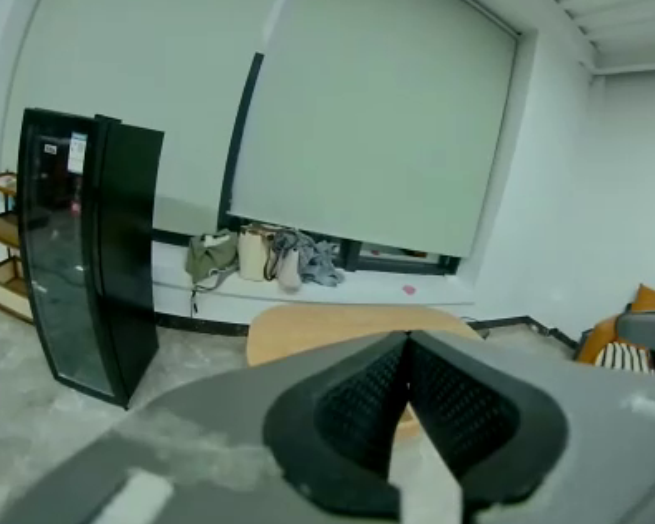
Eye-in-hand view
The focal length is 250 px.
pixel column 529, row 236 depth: 1.56 meters
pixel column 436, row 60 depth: 1.12 meters
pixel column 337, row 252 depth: 1.69 meters
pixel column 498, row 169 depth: 1.40 meters
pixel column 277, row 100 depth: 1.20 meters
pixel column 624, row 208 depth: 1.08 meters
